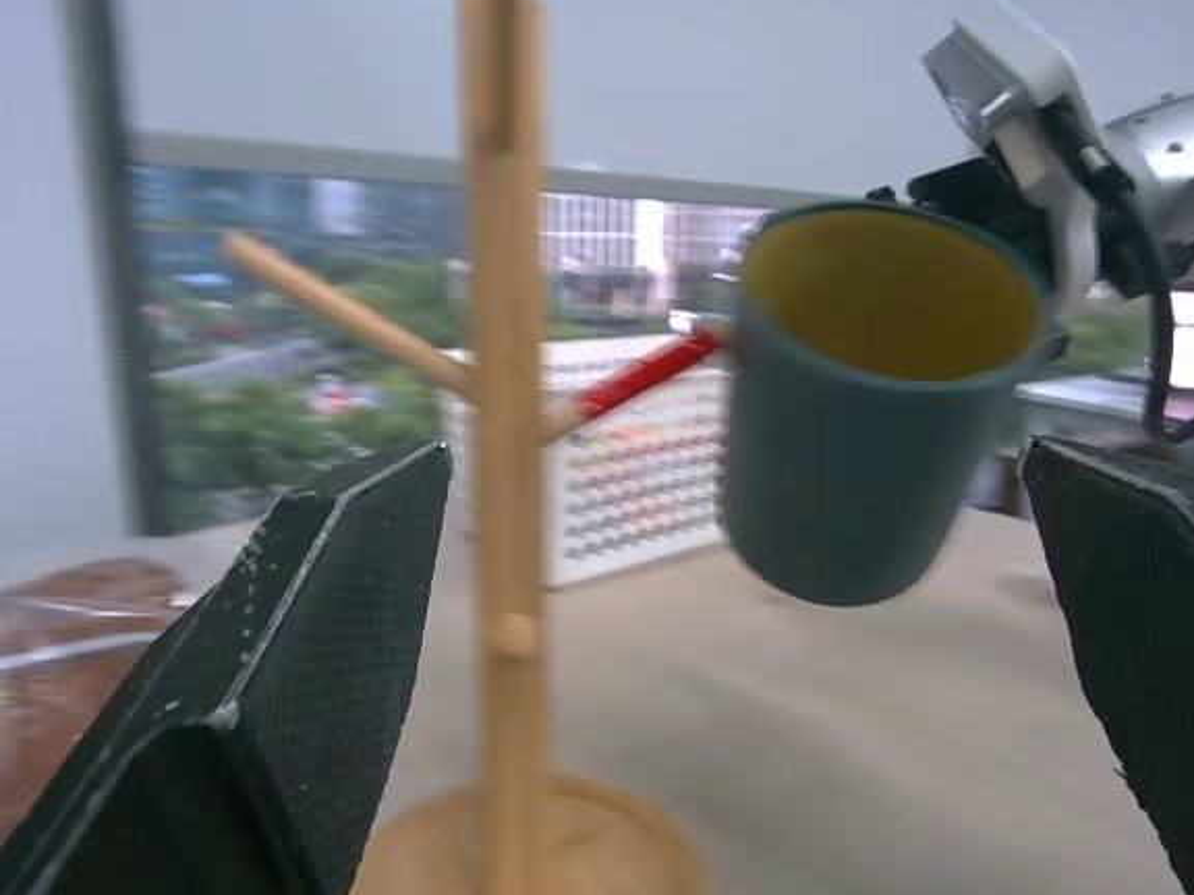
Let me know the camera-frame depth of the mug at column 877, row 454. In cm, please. 20.7 centimetres
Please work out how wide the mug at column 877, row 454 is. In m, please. 0.072 metres
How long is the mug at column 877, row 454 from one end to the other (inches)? 4.7 inches
